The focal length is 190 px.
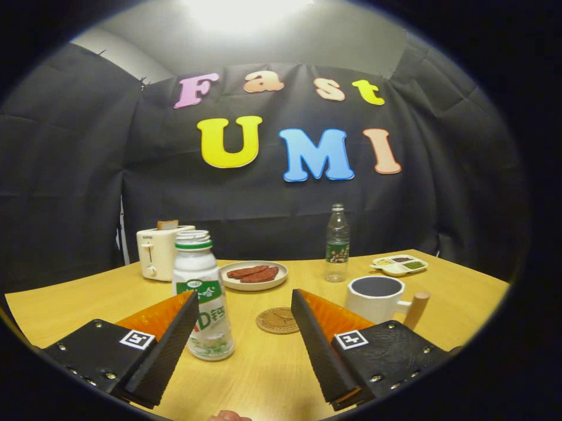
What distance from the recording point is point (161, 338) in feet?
0.20

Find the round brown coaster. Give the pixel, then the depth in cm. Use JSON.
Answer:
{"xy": [278, 320], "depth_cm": 26.8}

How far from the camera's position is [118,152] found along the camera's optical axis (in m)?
0.74

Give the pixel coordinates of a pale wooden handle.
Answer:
(417, 310)

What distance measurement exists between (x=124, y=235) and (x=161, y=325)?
1.07 m

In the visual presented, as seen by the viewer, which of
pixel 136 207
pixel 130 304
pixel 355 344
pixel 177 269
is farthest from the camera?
pixel 136 207

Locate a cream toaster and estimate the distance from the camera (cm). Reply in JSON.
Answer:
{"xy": [158, 251], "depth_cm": 40.1}

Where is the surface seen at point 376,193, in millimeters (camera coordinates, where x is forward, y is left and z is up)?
(894, -488, 100)

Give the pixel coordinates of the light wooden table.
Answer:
[256,375]

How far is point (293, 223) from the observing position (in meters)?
0.87

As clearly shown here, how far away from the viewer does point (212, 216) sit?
85.3 cm

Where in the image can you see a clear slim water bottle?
(336, 245)

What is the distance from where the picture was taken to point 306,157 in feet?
2.91

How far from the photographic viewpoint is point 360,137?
904mm

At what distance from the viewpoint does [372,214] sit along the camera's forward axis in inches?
34.98

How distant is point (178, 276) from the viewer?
0.502 feet

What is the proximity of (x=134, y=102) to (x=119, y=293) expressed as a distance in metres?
1.30

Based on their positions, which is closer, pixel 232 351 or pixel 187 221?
pixel 232 351

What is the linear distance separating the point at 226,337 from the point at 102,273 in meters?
0.57

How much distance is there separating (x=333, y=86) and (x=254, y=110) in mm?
552

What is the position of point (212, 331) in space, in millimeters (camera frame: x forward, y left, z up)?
(152, 66, -144)

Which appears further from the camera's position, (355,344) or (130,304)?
(130,304)
